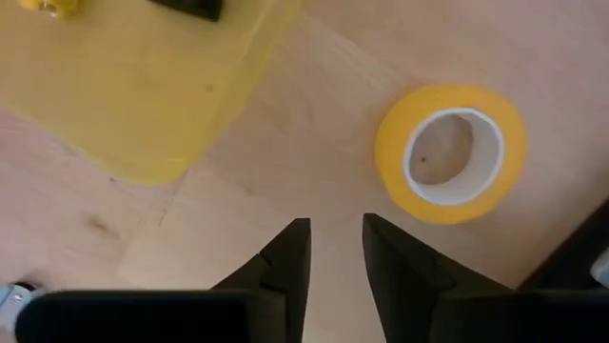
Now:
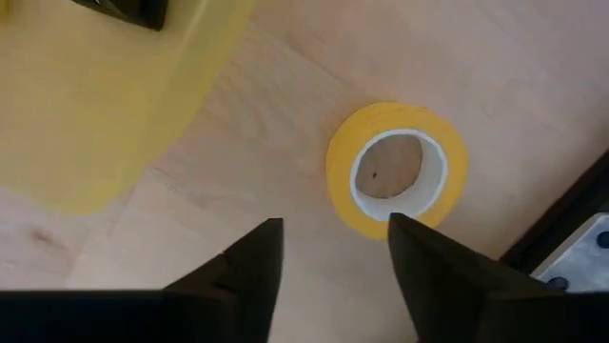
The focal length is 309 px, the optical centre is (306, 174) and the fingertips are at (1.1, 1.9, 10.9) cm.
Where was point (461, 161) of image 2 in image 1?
[518, 141]
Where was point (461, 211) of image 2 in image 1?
[516, 196]
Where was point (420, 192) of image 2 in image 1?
[471, 177]
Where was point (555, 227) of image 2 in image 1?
out of view
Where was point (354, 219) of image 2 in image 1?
[411, 204]
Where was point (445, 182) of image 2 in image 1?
[502, 164]
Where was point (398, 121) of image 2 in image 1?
[452, 100]
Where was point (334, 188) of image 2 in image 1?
[386, 172]
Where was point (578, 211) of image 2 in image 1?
out of view
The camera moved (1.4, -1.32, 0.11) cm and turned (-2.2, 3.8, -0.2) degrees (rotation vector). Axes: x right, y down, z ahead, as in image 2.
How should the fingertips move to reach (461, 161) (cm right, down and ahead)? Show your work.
Same point in image 1: (518, 141)
Lens distortion: small
Without the rotation = (518, 141) rotated by (2.2, -3.8, 0.2) degrees = (490, 131)
Parallax in y = 131 - 161 = -30 px
Pixels from centre = 131 - 174 = -43 px
Depth = (focal length * move down - pixels from centre * move ahead) / parallax = (309 * (-1.32) - (-43) * 0.11) / (-30) = (-407.88 - (-4.73)) / (-30) = -403.15 / (-30) = 13.4 cm
Right of the camera = (x - centre x) * depth / focal length = (461 - 306) * 13.4 / 309 = 6.7 cm
Down from the camera = (y - centre y) * depth / focal length = (161 - 174) * 13.4 / 309 = -0.6 cm
From the fingertips = (right, down, depth) - fingertips = (6.7, -0.6, 13.4) - (1.1, 1.9, 10.9) = (5.6, -2.5, 2.5) cm
Would closing now pinch that exact spot? no
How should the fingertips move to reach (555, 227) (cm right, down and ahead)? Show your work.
Same point in image 1: out of view, so can't triangulate
Depth ~ 15.6 cm
Right of the camera = (x - centre x) * depth / focal length = (555 - 306) * 15.6 / 309 = 12.6 cm
Down from the camera = (y - centre y) * depth / focal length = (227 - 174) * 15.6 / 309 = 2.7 cm
From the fingertips = (right, down, depth) - fingertips = (12.6, 2.7, 15.6) - (1.1, 1.9, 10.9) = (11.5, 0.8, 4.7) cm
Would closing now pinch that exact spot? no
